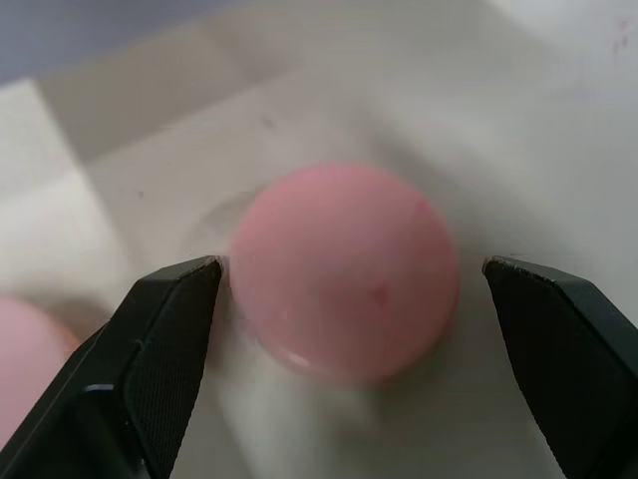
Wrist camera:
Operator: teleop here, will the pink round makeup sponge near (344, 269) fit between the pads at 3 centimetres open?
Robot: Nope
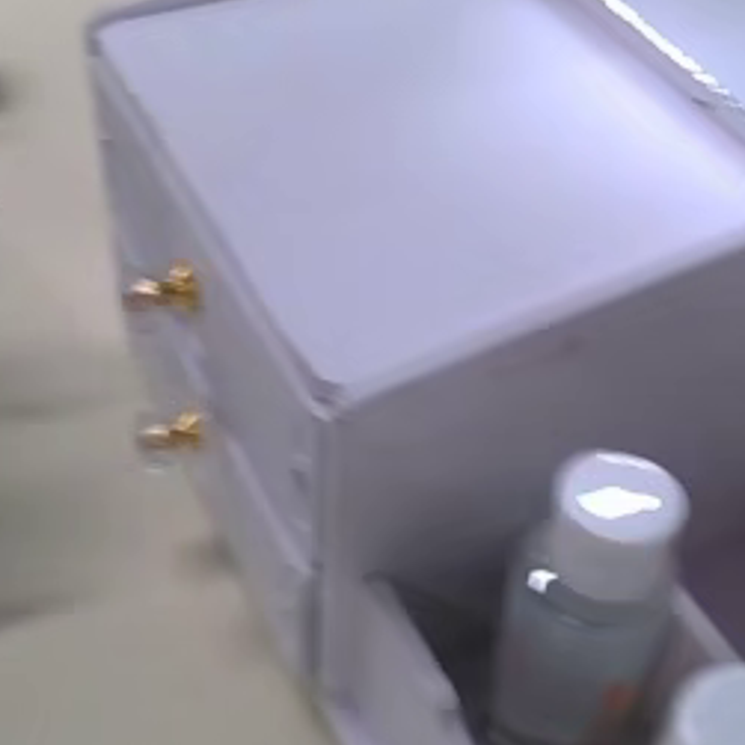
Operator: teleop here, will the white cap near (624, 509) fit between the pads at 1 centimetre open?
Robot: Nope
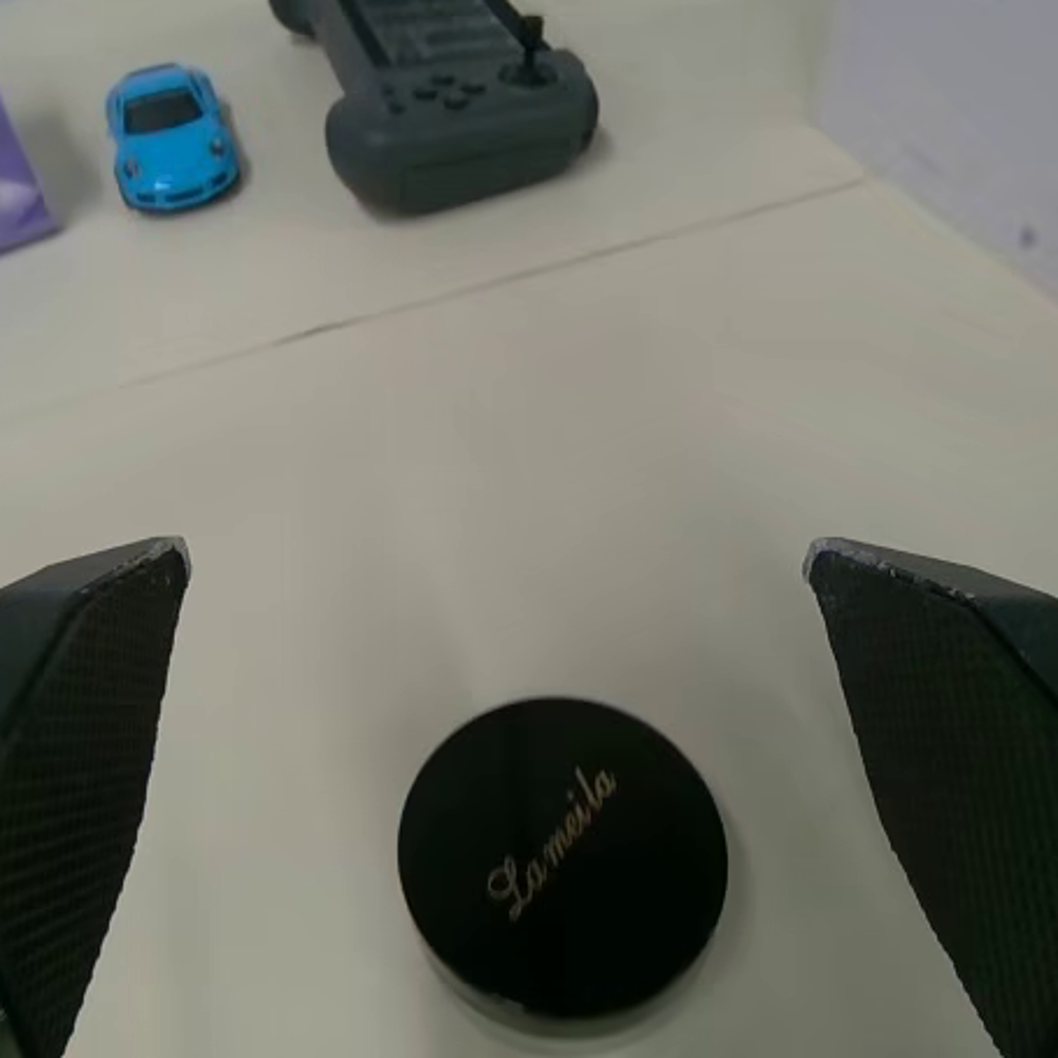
Operator: teleop here, will the compact fit between the pads at 2 centimetres open?
Robot: Nope
